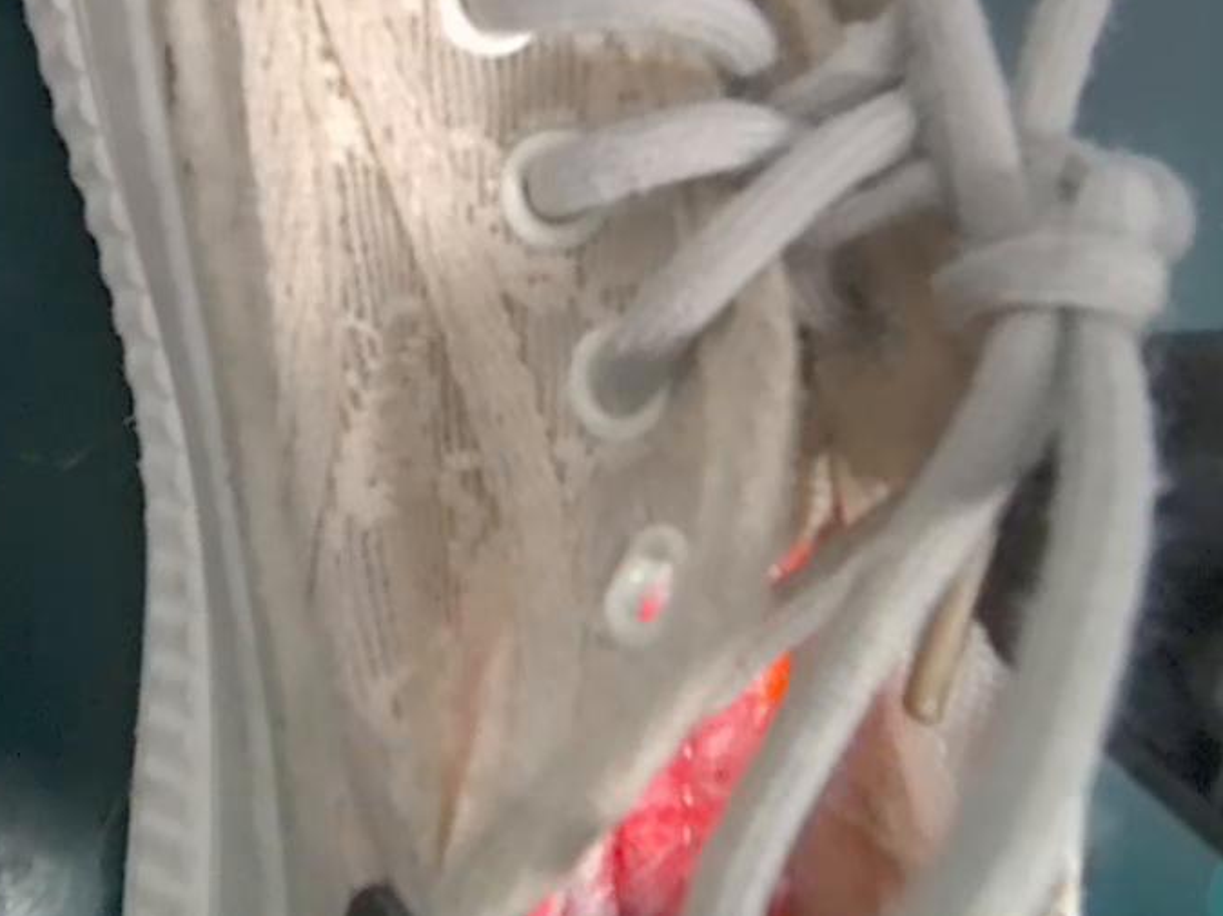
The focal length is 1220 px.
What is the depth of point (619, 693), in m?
0.094
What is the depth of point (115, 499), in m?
0.131
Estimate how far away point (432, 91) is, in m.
0.108
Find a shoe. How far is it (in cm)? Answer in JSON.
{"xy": [616, 267], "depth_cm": 10.7}
